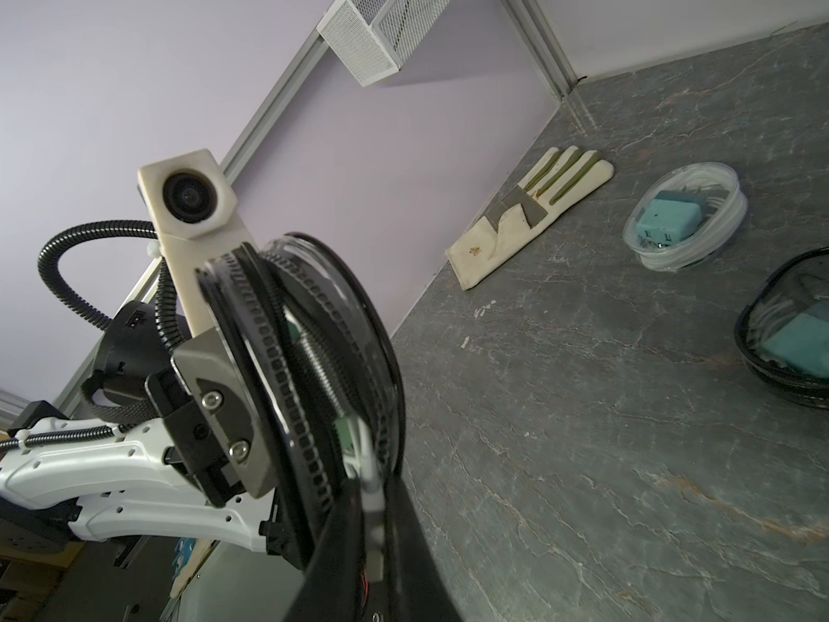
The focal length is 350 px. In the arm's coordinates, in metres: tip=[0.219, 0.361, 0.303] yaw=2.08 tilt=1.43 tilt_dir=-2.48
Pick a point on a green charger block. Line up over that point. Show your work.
Green charger block: pixel (671, 218)
Where the gripper would land: (369, 501)
Error right in the image ≈ 0.166 m
Error up in the image ≈ 0.274 m
Image right, in the arm's axes = (cos(yaw), sin(yaw)) = (cos(2.08), sin(2.08)) = (-0.487, 0.873)
Image up, in the arm's axes = (-sin(yaw), cos(yaw)) = (-0.873, -0.487)
Move = error right × image right + error up × image up = 0.166 × (-0.487, 0.873) + 0.274 × (-0.873, -0.487) = (-0.320, 0.011) m
New position = tip + move = (0.219, 0.361) + (-0.320, 0.011) = (-0.101, 0.372) m
Distance to move = √((-0.320)² + 0.011²) = 0.320 m
Lined up already (within 0.02 m)? 0.320 ≥ 0.02, so no
